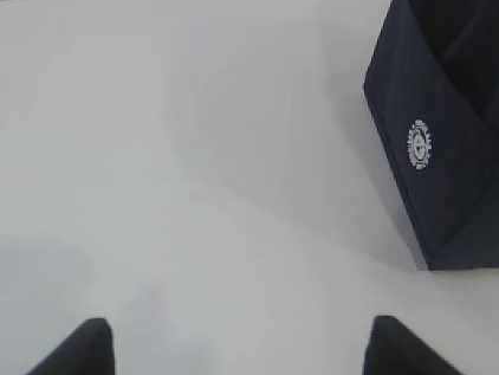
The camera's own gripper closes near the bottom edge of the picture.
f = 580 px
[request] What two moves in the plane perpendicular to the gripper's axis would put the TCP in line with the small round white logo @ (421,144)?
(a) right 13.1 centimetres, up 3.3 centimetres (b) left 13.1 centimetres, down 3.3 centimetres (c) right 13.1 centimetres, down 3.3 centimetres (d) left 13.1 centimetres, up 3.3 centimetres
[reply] (c) right 13.1 centimetres, down 3.3 centimetres
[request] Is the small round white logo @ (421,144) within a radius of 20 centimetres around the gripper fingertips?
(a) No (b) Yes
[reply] (a) No
